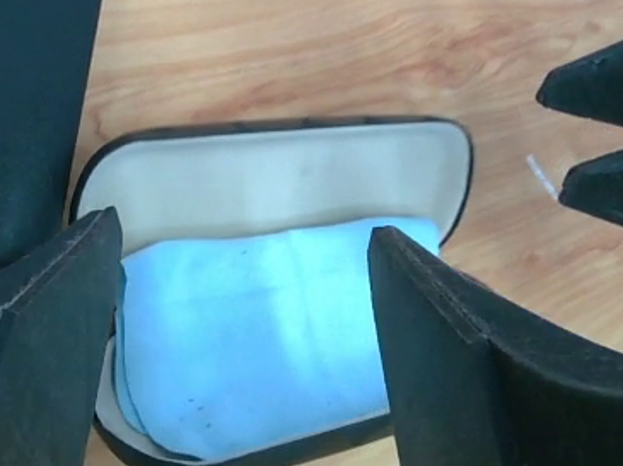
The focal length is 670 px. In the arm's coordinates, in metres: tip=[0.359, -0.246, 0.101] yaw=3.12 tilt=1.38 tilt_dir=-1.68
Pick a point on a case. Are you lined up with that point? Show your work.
Case: pixel (239, 178)
Where the gripper would land, going straight down: (147, 306)
Error right in the picture ≈ 0.025 m
Error up in the picture ≈ 0.046 m
Picture right, in the arm's axes = (cos(yaw), sin(yaw)) = (cos(3.12), sin(3.12)) = (-1.000, 0.022)
Picture up, in the arm's axes = (-sin(yaw), cos(yaw)) = (-0.022, -1.000)
Move = error right × picture right + error up × picture up = 0.025 × (-1.000, 0.022) + 0.046 × (-0.022, -1.000) = (-0.026, -0.045) m
Target = tip + move = (0.359, -0.246) + (-0.026, -0.045) = (0.333, -0.291) m
Distance to move = √((-0.026)² + (-0.045)²) = 0.052 m
Lined up (within 0.02 m)? 0.052 ≥ 0.02, so no
